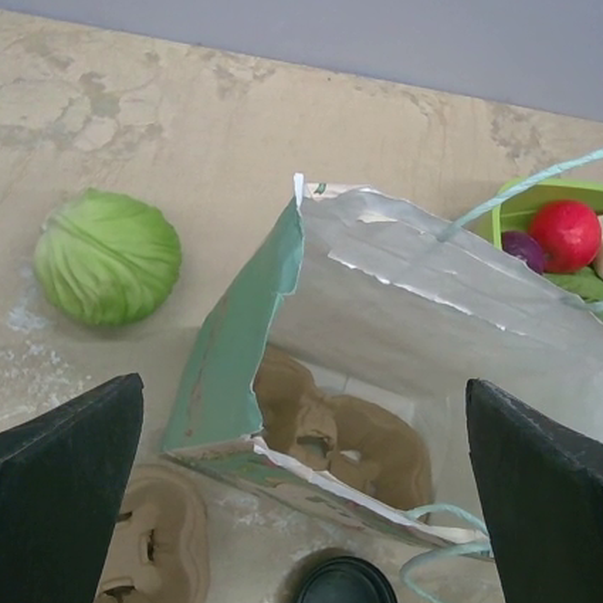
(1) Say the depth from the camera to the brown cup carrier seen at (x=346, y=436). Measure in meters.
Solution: 0.462 m
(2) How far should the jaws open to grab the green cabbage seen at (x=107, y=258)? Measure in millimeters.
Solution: 93 mm
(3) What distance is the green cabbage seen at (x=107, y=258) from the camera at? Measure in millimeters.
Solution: 368 mm
